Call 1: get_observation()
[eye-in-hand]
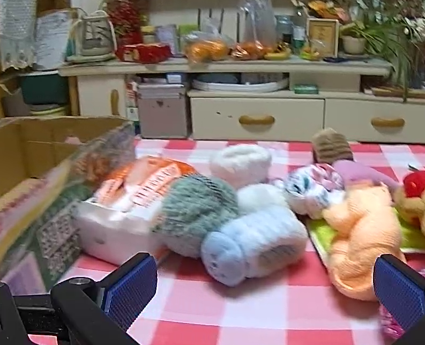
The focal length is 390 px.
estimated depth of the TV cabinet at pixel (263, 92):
1.533 metres
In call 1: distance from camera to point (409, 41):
1.423 metres
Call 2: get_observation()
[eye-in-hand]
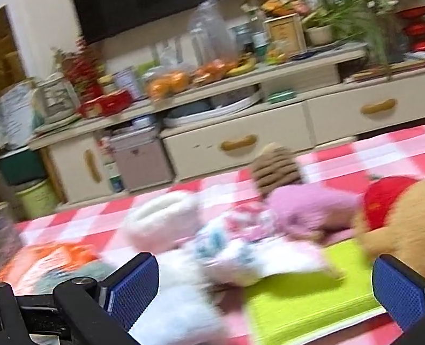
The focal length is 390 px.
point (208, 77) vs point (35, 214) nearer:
point (208, 77)
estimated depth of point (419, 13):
1.463 metres
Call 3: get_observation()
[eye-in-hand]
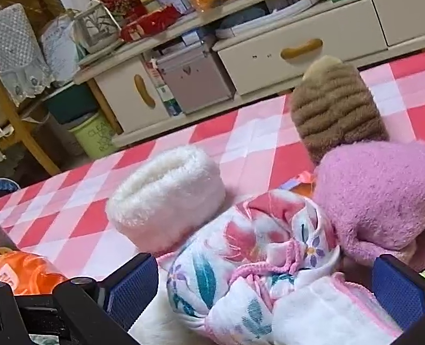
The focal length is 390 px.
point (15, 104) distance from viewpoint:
1.570 metres
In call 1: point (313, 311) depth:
0.299 metres
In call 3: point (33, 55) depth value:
1.667 metres
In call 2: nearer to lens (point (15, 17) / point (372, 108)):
point (372, 108)
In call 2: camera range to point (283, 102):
1.467 metres
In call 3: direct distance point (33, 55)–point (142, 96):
0.632 metres
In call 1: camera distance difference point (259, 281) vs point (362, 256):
0.063 metres
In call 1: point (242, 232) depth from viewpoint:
0.323 metres
